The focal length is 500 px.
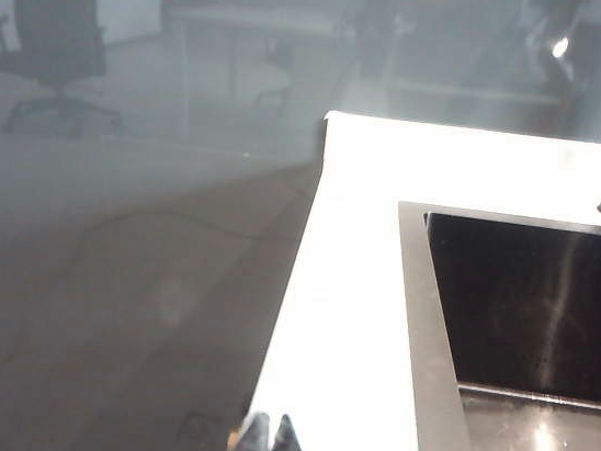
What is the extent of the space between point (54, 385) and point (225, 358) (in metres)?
0.30

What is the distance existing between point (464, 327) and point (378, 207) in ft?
0.53

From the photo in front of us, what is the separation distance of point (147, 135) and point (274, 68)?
0.19m

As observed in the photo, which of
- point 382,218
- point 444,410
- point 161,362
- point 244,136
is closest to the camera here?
point 444,410

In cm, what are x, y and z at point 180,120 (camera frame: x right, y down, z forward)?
(-14.9, -13.1, 63.1)

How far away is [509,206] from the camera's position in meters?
0.54

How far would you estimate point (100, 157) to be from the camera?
664 mm

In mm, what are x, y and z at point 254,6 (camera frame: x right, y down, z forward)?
(-51, -246, 567)

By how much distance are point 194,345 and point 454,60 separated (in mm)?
543

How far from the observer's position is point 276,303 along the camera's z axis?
0.72 metres

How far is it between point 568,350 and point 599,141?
0.823 feet

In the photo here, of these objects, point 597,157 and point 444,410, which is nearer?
point 444,410

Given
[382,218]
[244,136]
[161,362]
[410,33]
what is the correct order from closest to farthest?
1. [382,218]
2. [410,33]
3. [244,136]
4. [161,362]

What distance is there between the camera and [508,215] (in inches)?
19.30

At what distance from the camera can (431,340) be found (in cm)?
29.5

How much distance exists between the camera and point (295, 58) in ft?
1.92

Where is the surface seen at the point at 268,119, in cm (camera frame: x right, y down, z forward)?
(-4.0, -13.1, 61.7)

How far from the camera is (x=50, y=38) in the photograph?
2.000 feet

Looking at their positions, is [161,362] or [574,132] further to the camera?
[161,362]

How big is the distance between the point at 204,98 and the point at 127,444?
620mm

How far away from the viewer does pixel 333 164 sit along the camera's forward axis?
599 mm

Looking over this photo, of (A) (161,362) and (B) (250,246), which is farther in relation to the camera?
(A) (161,362)

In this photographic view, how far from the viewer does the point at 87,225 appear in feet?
2.32
